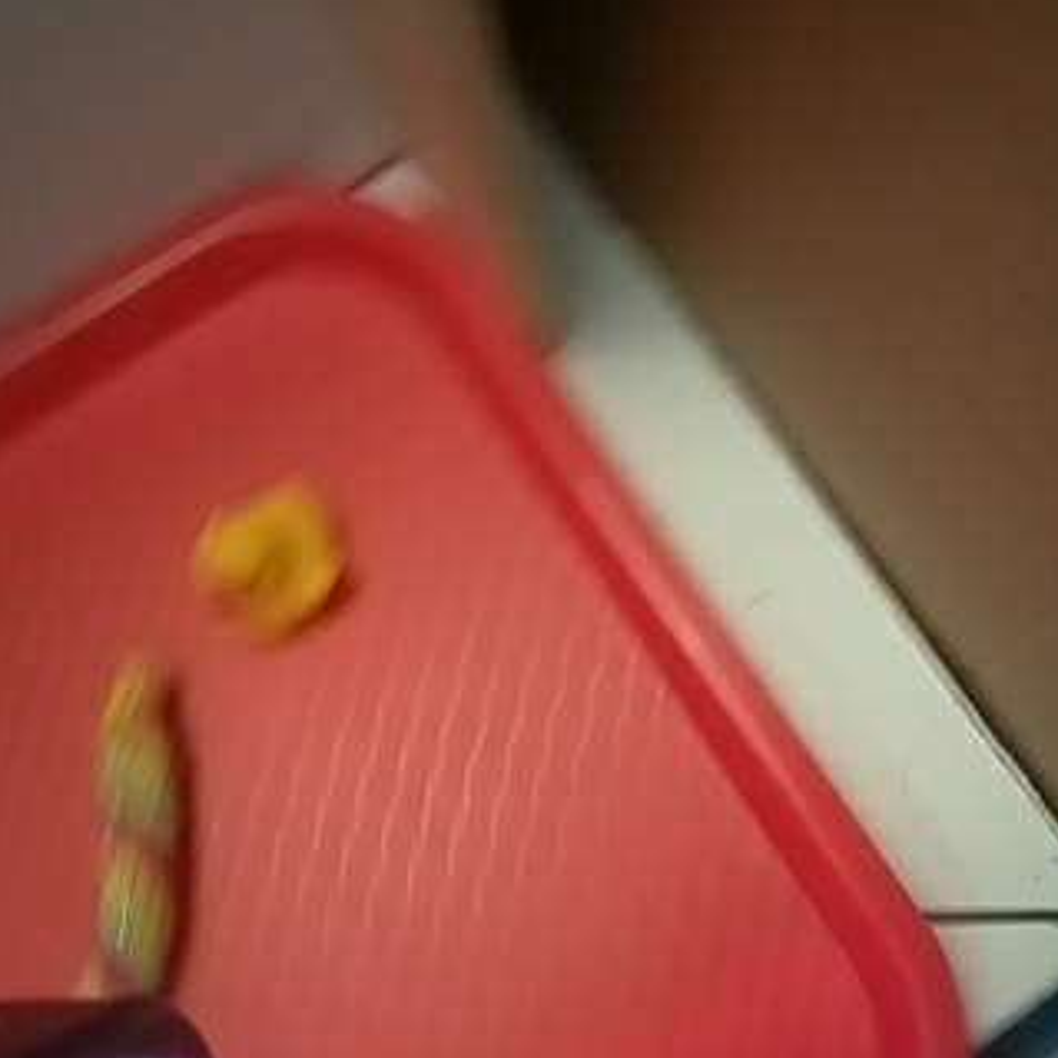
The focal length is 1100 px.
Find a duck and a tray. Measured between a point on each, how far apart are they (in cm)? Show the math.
Duck: pixel (273, 562), depth ≈ 26.9 cm
Tray: pixel (608, 863), depth ≈ 25.6 cm
Difference in the image plane ≈ 11.0 cm
Depth difference = 26.9 − 25.6 = 1.3 cm
Distance = √(difference in the image plane² + depth difference²) = √(11.0² + 1.3²) = 11.1 cm
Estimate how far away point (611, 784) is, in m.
0.259
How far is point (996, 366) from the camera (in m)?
0.186
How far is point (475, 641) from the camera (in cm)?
26.7
